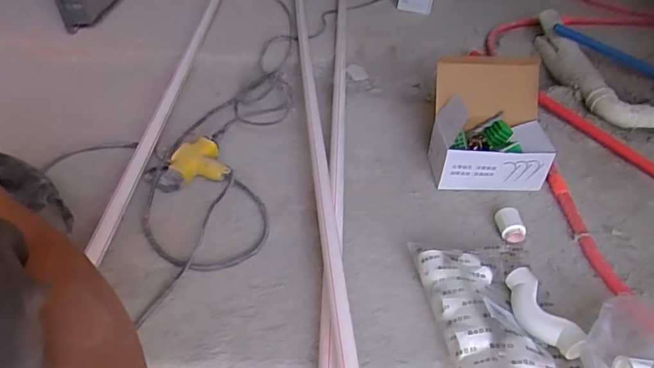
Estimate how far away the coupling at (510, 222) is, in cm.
74.5
